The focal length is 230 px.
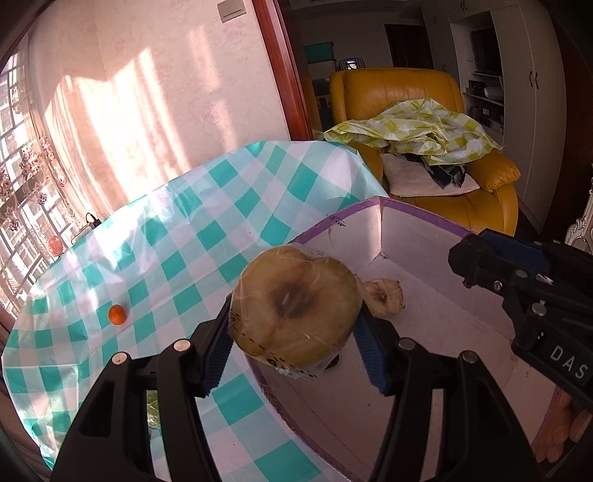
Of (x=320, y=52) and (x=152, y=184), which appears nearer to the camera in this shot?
(x=152, y=184)

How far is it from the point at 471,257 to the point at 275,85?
27.72 inches

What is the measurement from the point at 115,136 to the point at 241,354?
3.499ft

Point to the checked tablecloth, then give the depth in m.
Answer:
[208,237], 0.482 m

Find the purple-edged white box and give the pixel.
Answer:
(419, 219)

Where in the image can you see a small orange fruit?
[117,314]

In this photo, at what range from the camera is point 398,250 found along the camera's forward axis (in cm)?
31.7

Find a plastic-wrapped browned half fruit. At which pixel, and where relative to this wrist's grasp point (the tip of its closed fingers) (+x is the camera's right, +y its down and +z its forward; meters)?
(297, 308), offset (0.001, -0.007, -0.034)

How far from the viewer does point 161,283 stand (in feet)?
1.424

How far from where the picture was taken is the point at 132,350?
1.019 feet

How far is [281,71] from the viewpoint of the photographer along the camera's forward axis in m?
0.530

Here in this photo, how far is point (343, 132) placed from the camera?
90.7cm

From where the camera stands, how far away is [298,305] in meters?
0.098

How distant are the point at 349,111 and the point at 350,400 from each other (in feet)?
4.331

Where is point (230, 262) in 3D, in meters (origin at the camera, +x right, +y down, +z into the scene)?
(-0.129, 0.036, 0.440)

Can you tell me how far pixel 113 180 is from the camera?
741 millimetres

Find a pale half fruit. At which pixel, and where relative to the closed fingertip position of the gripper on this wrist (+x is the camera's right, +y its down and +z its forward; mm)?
(384,302), offset (111, 39, 135)

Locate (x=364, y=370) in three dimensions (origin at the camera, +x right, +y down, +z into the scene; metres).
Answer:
(0.082, 0.150, 0.233)

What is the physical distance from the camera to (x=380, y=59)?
295.2cm

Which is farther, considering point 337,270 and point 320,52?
point 320,52

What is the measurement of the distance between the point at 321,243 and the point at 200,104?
71.5 centimetres

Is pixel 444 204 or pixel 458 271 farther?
pixel 444 204
